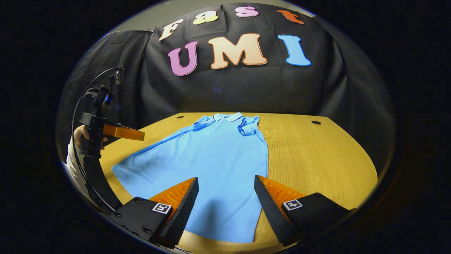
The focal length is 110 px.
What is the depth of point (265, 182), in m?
0.119
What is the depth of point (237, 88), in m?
0.660
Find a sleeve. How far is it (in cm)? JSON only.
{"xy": [248, 127], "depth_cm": 42.6}
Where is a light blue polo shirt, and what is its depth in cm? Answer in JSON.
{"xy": [215, 151], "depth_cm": 31.9}
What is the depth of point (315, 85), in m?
0.470
